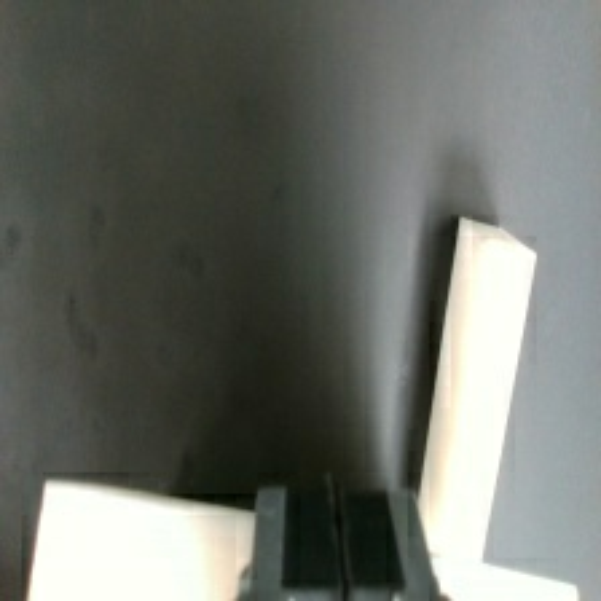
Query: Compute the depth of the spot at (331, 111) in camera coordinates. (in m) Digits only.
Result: 0.190
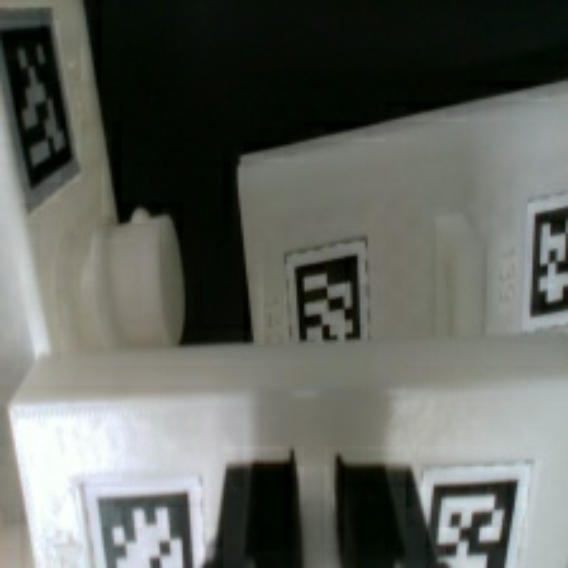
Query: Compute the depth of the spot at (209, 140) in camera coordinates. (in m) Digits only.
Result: 0.131
